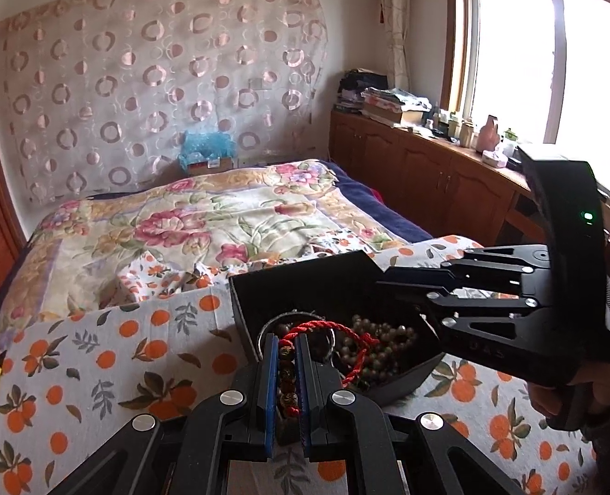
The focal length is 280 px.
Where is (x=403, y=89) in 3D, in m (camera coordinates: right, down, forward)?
(0.733, -1.175, 1.777)

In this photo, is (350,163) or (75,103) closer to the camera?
(75,103)

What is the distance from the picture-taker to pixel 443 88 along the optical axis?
1.552m

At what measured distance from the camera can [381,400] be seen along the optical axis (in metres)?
0.175

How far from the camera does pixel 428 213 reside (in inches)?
59.21

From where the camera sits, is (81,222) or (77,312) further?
(81,222)

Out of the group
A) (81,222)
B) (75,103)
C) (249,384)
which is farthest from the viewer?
(75,103)

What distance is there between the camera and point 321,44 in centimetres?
171.0

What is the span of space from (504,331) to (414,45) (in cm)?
225.4

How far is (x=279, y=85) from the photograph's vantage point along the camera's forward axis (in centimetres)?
177.6

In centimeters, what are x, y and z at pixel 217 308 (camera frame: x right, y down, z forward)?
(-8.6, 5.9, 26.5)

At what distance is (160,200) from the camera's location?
1.078 m

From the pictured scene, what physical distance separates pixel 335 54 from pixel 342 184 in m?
1.294

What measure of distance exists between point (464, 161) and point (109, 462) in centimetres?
152.1

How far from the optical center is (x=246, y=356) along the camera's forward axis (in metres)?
0.218

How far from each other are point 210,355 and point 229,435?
6.83 inches

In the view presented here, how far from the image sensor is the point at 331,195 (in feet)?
3.942

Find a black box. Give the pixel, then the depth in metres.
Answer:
(310, 276), 0.248 metres

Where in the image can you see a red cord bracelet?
(324,327)
